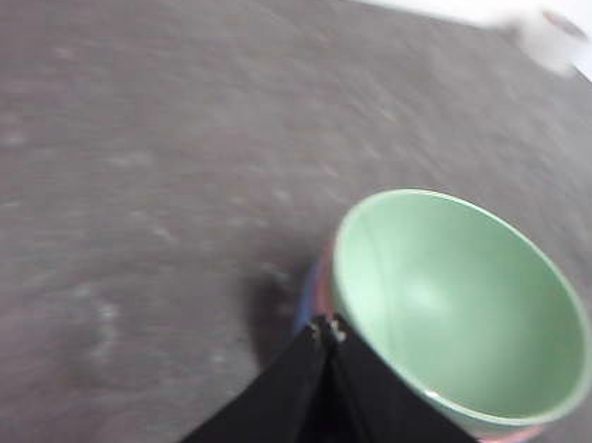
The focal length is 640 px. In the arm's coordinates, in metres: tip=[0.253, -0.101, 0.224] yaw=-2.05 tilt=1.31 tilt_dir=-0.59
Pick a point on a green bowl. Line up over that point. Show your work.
Green bowl: pixel (465, 308)
Going straight down, the gripper lands: below the picture
Offset right in the picture ≈ 0.161 m
Offset up in the picture ≈ 0.203 m
Picture right, in the arm's axes = (cos(yaw), sin(yaw)) = (cos(-2.05), sin(-2.05)) = (-0.461, -0.887)
Picture up, in the arm's axes = (-sin(yaw), cos(yaw)) = (0.887, -0.461)
Move = offset right × picture right + offset up × picture up = 0.161 × (-0.461, -0.887) + 0.203 × (0.887, -0.461) = (0.106, -0.236) m
Goal = tip + move = (0.253, -0.101) + (0.106, -0.236) = (0.359, -0.337) m
Length of the move = √(0.106² + (-0.236)²) = 0.259 m
Lined up before moving (within 0.02 m)? 0.259 ≥ 0.02, so no
